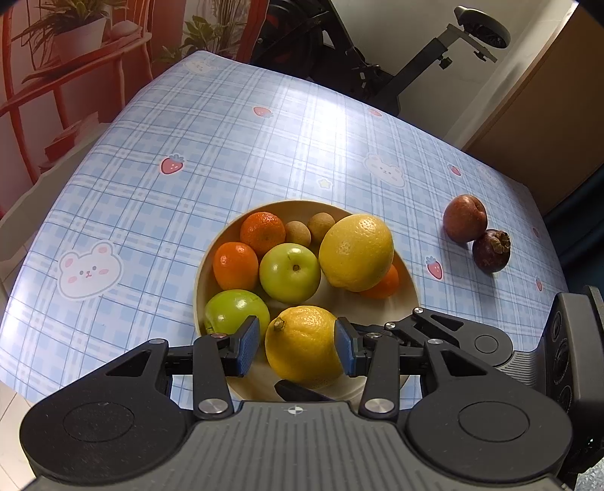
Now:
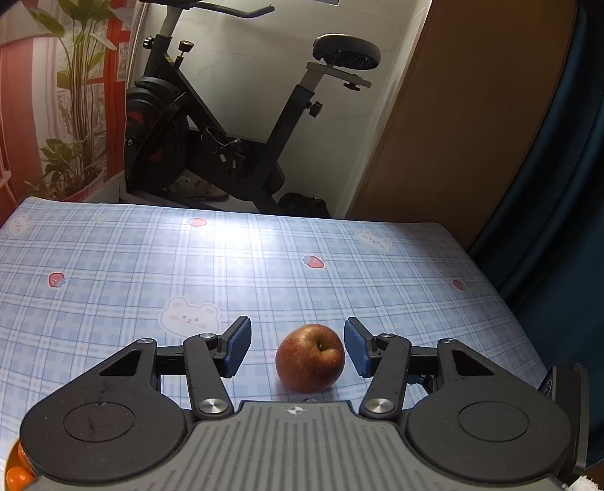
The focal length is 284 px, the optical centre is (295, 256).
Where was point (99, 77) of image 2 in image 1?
out of view
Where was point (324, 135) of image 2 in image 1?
[439, 86]
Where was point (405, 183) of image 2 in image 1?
[511, 145]
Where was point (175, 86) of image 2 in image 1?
[320, 3]
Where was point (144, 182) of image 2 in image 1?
hidden
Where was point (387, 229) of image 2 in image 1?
[495, 172]
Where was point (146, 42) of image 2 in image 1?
out of view
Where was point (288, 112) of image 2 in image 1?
[421, 57]
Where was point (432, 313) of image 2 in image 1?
[520, 238]
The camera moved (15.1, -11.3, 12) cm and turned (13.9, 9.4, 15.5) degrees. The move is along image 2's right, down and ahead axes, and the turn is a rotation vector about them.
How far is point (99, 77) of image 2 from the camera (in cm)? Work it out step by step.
Match in image 1: out of view, so can't triangulate
Depth by eye ~ 59.2 cm
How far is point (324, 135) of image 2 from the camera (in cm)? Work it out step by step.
Match in image 1: (439, 86)
Lens distortion: too large to triangulate
Depth by eye ~ 109.5 cm
